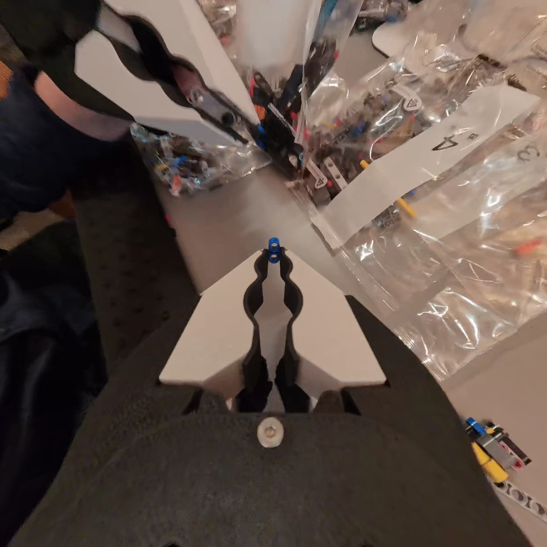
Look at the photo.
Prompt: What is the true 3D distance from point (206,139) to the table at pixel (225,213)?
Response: 5.0 inches

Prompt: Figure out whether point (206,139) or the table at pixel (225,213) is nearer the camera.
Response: Point (206,139)

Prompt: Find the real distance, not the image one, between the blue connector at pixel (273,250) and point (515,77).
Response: 11.6 inches

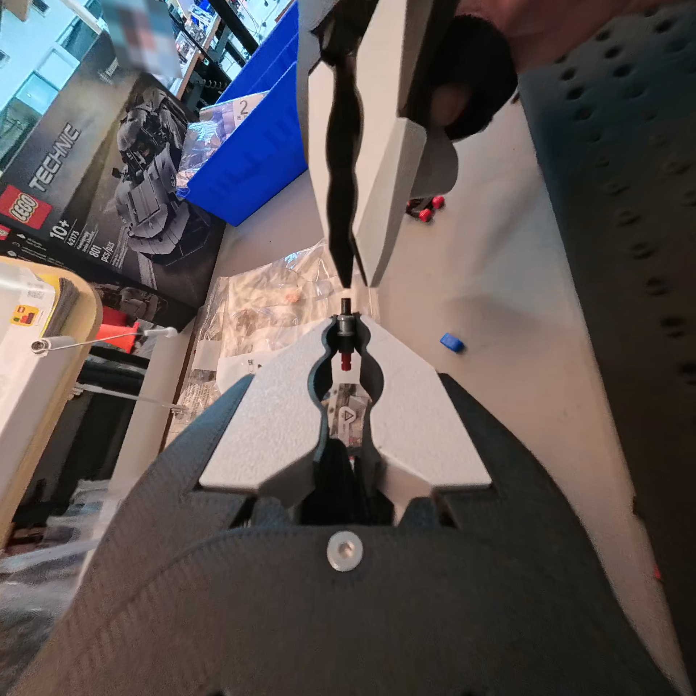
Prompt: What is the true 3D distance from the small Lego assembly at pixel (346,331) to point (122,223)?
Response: 19.3 inches

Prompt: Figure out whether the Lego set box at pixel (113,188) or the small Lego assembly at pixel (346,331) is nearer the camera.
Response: The small Lego assembly

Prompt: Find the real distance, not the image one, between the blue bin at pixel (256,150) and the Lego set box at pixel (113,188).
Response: 8.9 inches

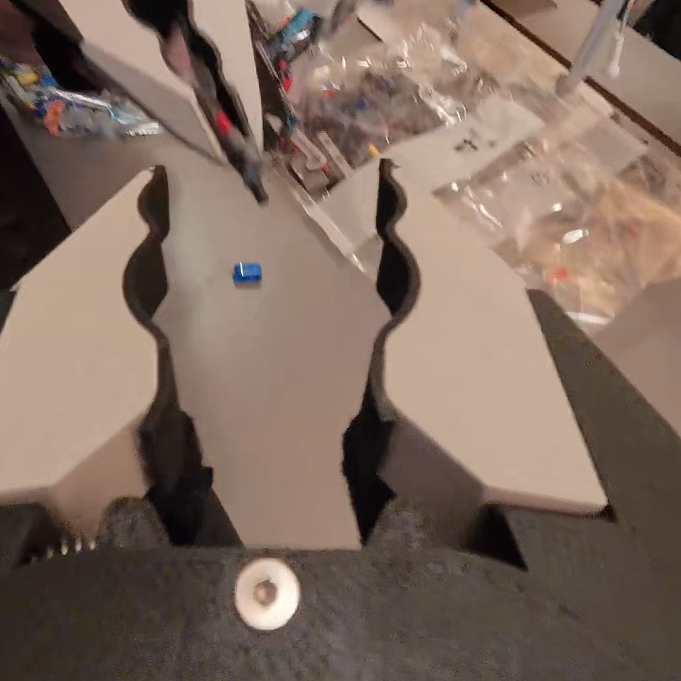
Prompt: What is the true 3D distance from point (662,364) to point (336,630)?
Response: 14.6 inches

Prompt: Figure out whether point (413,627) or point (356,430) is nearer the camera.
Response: Point (413,627)

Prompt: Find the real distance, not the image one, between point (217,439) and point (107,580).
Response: 8.1 inches

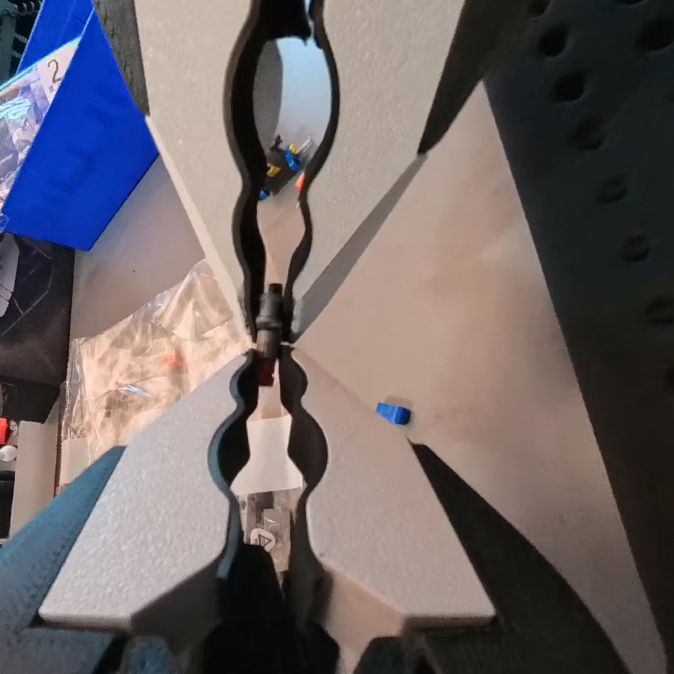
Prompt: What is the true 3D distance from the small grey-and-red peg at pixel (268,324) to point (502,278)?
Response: 4.6 inches

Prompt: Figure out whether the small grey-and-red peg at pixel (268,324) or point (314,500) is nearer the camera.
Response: Point (314,500)

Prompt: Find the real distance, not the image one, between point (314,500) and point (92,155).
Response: 18.7 inches

